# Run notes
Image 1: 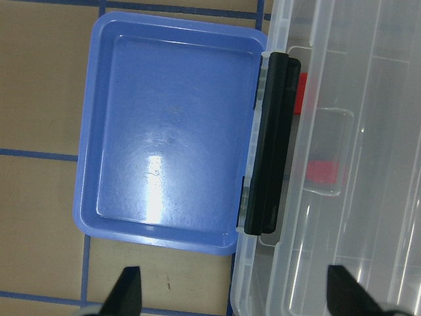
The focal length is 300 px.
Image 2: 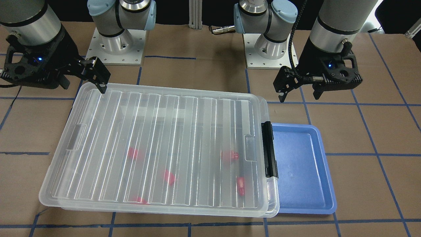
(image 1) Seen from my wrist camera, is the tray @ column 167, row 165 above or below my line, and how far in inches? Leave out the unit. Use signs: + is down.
-0.6

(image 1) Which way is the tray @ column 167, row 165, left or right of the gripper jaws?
left

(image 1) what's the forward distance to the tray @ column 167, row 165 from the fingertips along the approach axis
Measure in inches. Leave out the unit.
12.5

